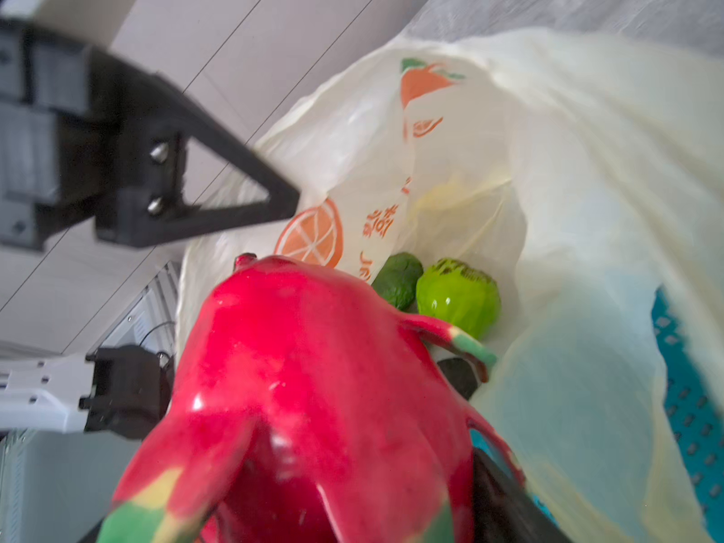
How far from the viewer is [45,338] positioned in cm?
55.9

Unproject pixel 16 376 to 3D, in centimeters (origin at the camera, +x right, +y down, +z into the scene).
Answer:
(-31.5, 8.9, 24.7)

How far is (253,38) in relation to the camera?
49.5 cm

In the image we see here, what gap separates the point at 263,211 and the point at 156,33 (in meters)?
0.470

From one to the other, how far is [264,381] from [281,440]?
1.3 cm

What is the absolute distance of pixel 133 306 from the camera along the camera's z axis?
0.598 metres

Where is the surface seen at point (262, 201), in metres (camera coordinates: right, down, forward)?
(-0.051, -0.033, 0.153)

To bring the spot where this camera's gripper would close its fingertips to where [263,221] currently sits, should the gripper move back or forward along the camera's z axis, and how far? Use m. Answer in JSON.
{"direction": "forward", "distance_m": 0.062}

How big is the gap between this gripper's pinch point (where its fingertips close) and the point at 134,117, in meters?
0.147

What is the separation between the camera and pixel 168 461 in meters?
0.057

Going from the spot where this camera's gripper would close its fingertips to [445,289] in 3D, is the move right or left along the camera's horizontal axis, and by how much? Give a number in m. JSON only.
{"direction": "right", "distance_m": 0.078}

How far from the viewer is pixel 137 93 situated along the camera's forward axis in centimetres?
11.9

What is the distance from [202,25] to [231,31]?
42 millimetres

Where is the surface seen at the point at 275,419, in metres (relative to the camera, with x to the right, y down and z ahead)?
(-0.020, 0.032, 0.067)

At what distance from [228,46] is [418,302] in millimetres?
490

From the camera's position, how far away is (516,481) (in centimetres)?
8.2

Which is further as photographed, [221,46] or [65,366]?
[221,46]

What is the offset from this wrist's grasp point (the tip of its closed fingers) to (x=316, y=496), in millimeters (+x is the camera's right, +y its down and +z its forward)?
(-2, -7, -28)

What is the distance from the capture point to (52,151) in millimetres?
96

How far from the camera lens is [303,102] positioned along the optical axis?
167 mm

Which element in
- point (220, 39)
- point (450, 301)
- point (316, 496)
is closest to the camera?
point (316, 496)

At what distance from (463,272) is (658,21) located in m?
0.354

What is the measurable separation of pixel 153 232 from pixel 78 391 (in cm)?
25.3

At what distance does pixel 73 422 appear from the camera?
26.5 centimetres

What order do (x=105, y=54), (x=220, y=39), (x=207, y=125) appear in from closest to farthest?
(x=105, y=54), (x=207, y=125), (x=220, y=39)

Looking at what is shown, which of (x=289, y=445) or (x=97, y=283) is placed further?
(x=97, y=283)

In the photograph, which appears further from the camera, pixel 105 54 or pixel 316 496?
pixel 105 54
